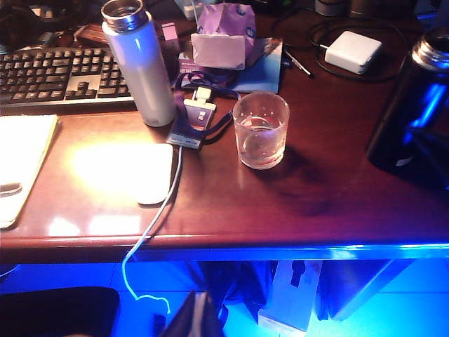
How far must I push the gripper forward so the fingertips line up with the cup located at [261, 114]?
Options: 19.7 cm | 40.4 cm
40.4 cm
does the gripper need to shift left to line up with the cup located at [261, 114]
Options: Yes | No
No
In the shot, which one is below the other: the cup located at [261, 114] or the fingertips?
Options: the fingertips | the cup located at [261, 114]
the fingertips
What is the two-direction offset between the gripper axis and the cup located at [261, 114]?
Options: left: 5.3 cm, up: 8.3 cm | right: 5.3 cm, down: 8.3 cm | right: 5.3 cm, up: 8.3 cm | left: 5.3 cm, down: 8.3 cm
right: 5.3 cm, down: 8.3 cm
